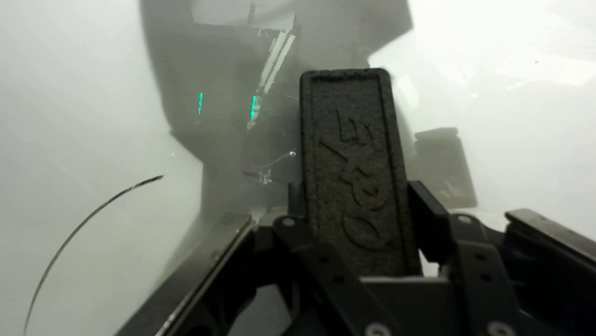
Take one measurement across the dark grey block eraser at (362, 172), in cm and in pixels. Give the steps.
True span ≈ 4.9 cm
Edge pixels: (303, 183), (404, 166)
Span in the image = √((404 − 303)² + (183 − 166)²) = 102 px
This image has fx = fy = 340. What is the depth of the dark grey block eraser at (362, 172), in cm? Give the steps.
Depth = focal length × true span ÷ span in the image = 340 × 4.9 ÷ 102 = 16.3 cm
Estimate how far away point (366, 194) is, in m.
0.158
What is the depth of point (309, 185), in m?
0.158
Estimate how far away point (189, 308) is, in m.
0.082
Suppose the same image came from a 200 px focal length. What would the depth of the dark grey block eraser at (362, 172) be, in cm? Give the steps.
Depth = focal length × true span ÷ span in the image = 200 × 4.9 ÷ 102 = 9.6 cm
